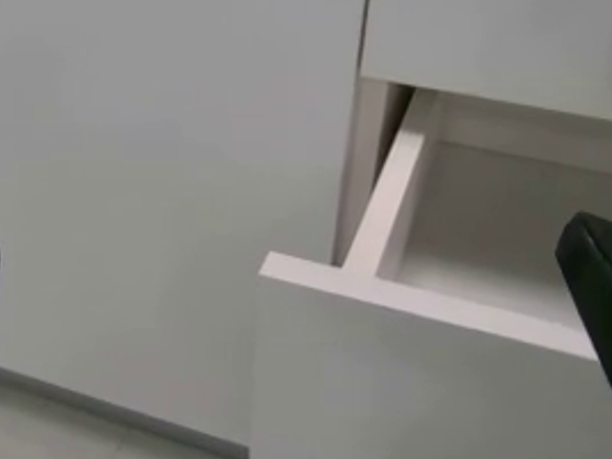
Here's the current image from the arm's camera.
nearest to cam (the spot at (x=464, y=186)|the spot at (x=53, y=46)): the spot at (x=53, y=46)
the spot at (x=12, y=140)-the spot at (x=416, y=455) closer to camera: the spot at (x=416, y=455)
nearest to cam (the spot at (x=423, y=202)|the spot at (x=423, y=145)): the spot at (x=423, y=145)
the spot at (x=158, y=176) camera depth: 23 inches
